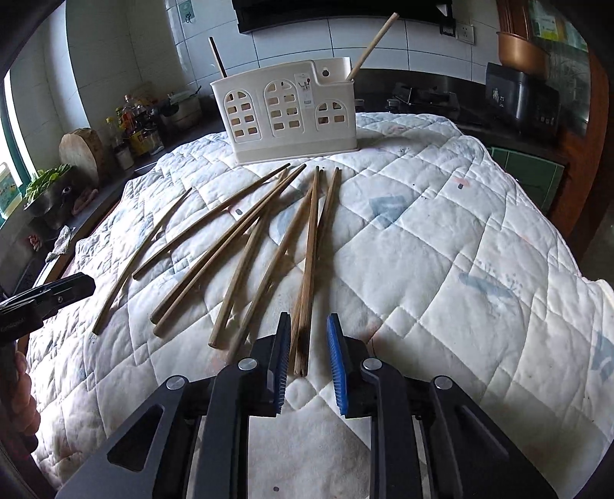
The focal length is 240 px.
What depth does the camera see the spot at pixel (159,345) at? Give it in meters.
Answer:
Approximately 0.149 meters.
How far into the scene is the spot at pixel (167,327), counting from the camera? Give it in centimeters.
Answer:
15.7 centimeters.
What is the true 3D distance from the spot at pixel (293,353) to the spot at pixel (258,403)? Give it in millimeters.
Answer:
Around 70 millimeters.
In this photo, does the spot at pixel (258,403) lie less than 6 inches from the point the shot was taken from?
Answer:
Yes.
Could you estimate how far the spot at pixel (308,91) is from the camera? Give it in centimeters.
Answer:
Around 24.9 centimeters.
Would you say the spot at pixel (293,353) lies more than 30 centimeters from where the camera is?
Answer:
No.
